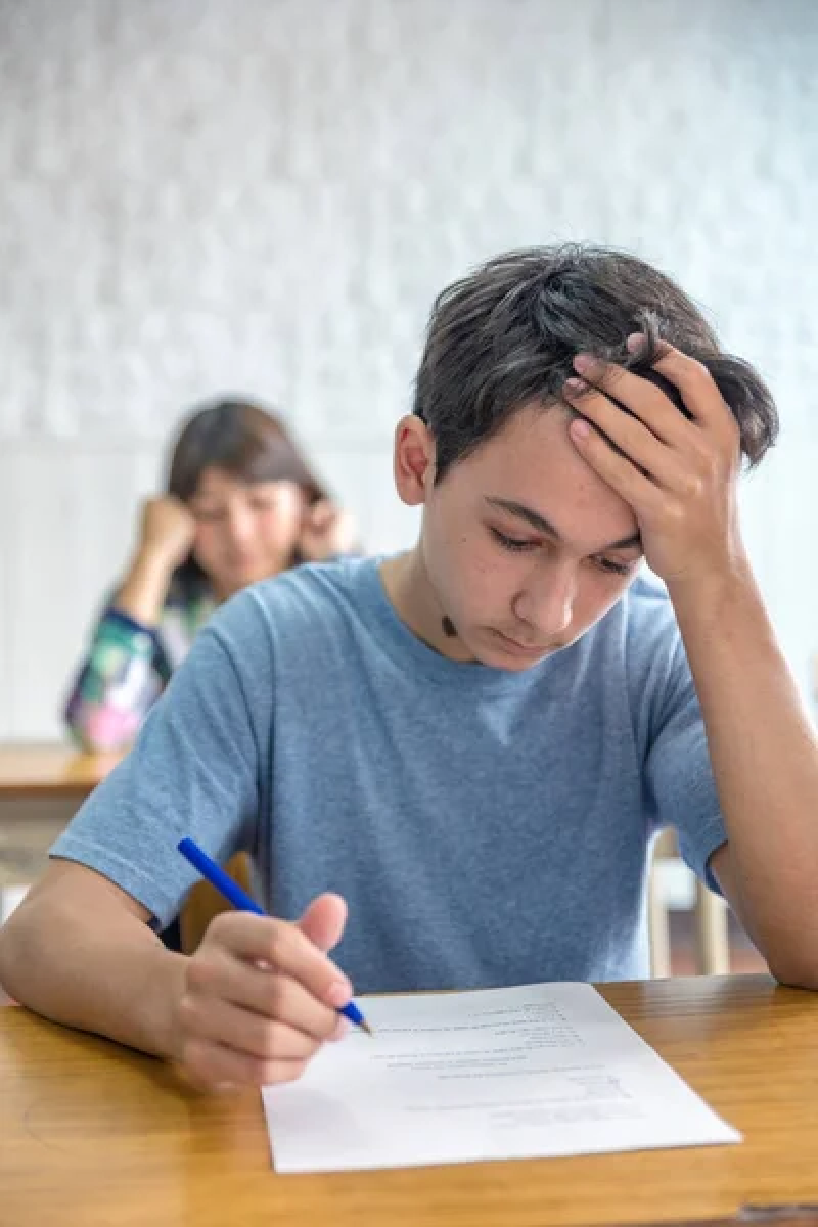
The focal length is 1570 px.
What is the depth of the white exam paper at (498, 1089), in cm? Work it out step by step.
Edge pixels: (270, 1155), (730, 1124)
True size ~ 25.5 cm
Size in the image = sqrt((730 - 270)**2 + (1155 - 1124)**2) = 461 px
Distance from the camera = focal length * true size / size in the image = 1570 * 25.5 / 461 = 86.8 cm
